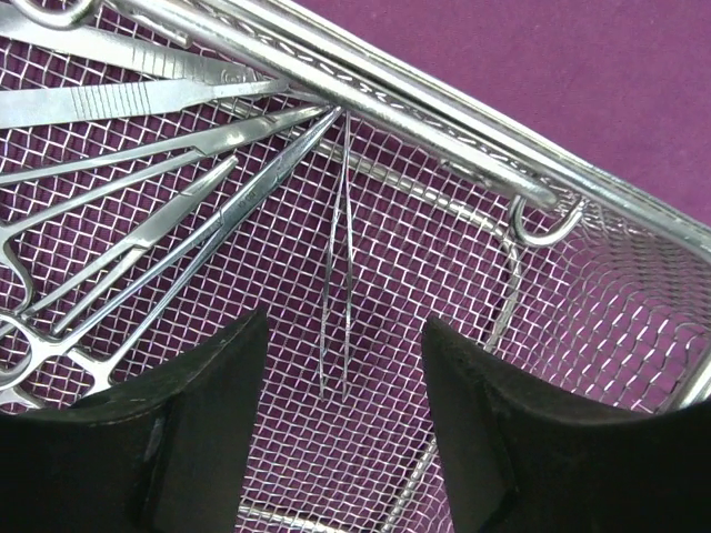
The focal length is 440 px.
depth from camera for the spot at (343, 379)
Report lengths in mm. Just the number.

169

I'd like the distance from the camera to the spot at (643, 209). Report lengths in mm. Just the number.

95

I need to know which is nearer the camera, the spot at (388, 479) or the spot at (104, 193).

spot at (104, 193)

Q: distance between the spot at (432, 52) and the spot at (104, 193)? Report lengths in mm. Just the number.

116

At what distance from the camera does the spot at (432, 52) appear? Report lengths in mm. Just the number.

144

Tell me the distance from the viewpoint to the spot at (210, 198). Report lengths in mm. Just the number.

147

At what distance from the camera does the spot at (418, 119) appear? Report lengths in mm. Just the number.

86

